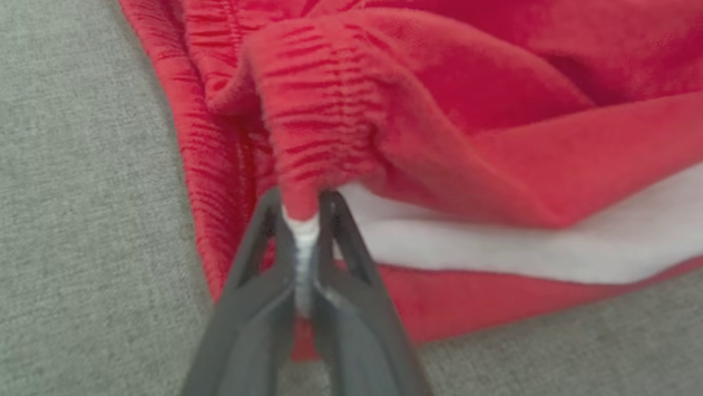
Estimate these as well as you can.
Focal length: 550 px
Does the camera see the spot at (75, 32) from a shorter distance than the spot at (145, 189)? Reply YES or NO. NO.
From the camera, how far is the garment at (516, 19)? No need to be exact. 14 cm.
Not the pixel distance, the real one: how far is the garment at (516, 19) from the spot at (101, 293)? No need to be exact. 12 cm.
